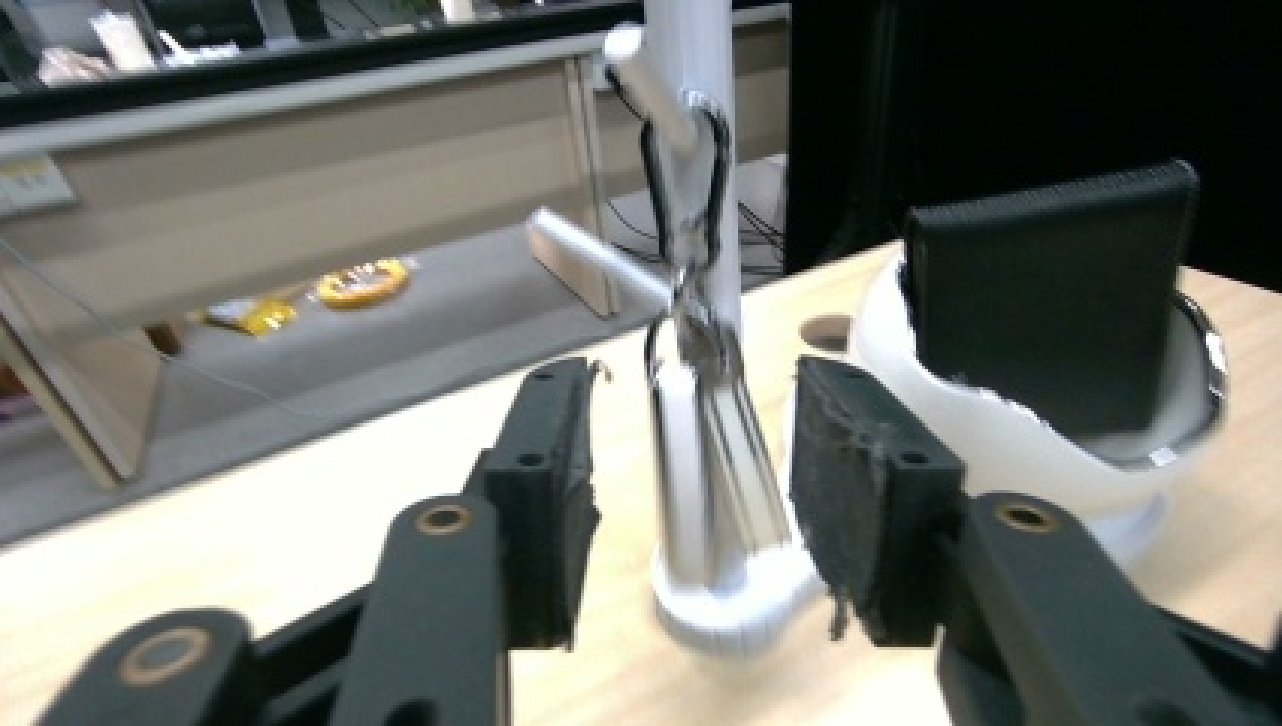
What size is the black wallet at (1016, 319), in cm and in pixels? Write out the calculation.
True size ≈ 9.4 cm
Edges: (918, 338), (1171, 291)
Size in the image = sqrt((1171 - 918)^2 + (338 - 291)^2) = 257 px
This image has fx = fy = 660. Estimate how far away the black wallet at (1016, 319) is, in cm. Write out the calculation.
Depth = focal length * true size / size in the image = 660 * 9.4 / 257 = 24.1 cm
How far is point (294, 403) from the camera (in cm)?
160.9
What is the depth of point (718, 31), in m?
0.14
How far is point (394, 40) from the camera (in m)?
0.89
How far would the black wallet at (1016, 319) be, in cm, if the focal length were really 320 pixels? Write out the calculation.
Depth = focal length * true size / size in the image = 320 * 9.4 / 257 = 11.7 cm
